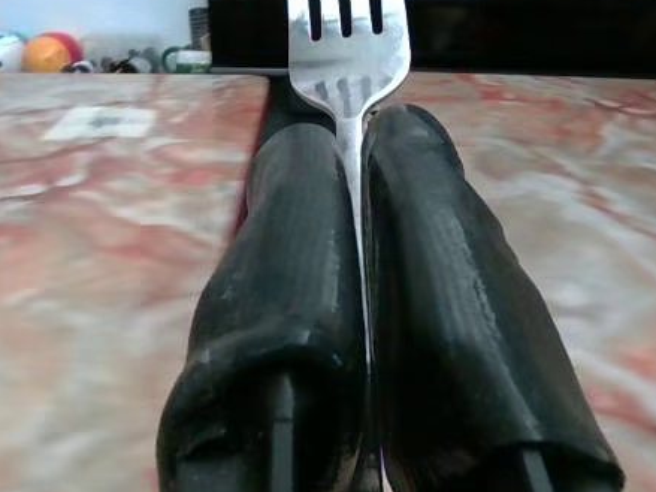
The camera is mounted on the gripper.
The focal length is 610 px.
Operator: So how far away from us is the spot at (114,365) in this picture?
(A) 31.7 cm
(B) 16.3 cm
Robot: (A) 31.7 cm
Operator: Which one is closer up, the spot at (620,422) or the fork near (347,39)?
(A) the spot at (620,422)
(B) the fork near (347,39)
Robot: (B) the fork near (347,39)
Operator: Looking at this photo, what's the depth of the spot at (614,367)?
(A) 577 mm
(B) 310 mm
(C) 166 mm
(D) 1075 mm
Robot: (B) 310 mm
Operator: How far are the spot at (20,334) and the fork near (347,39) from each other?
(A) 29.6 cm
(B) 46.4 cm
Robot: (A) 29.6 cm
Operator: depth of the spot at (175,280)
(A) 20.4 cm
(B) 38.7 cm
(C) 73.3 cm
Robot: (B) 38.7 cm
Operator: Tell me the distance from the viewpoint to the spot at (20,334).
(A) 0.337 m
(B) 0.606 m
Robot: (A) 0.337 m
